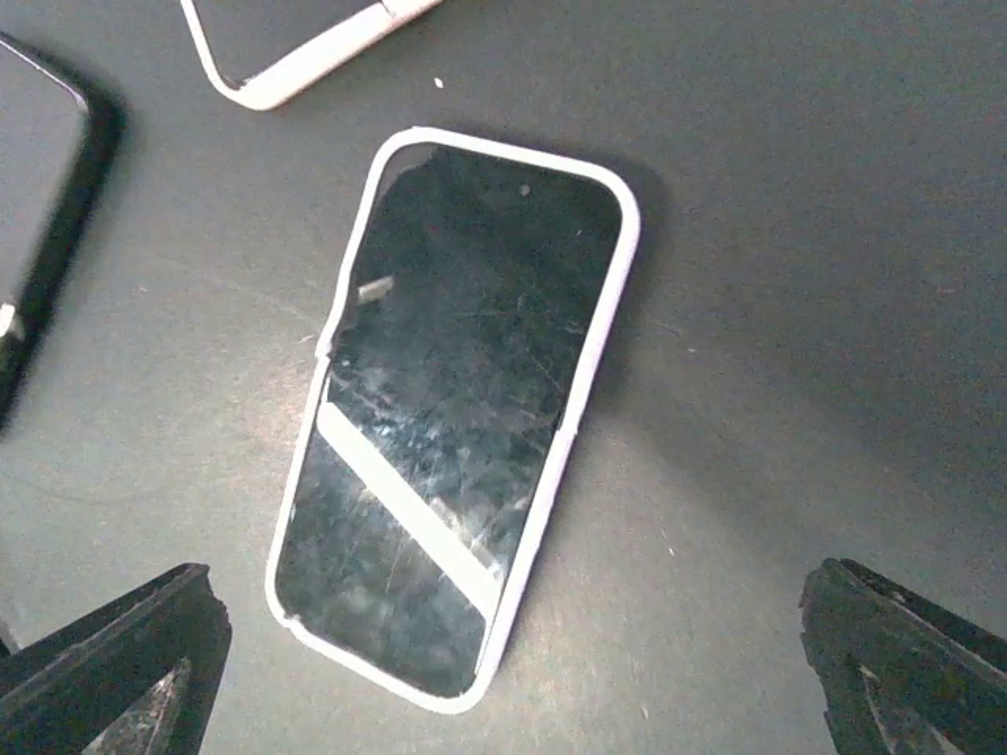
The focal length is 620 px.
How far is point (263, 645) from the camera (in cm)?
20.6
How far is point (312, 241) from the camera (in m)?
0.196
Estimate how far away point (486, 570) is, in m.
0.169
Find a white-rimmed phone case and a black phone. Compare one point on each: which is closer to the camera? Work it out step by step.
White-rimmed phone case: pixel (494, 601), depth ≈ 16.8 cm
Black phone: pixel (57, 132), depth ≈ 21.8 cm
Depths: 16.8 < 21.8
Closer to the camera: white-rimmed phone case
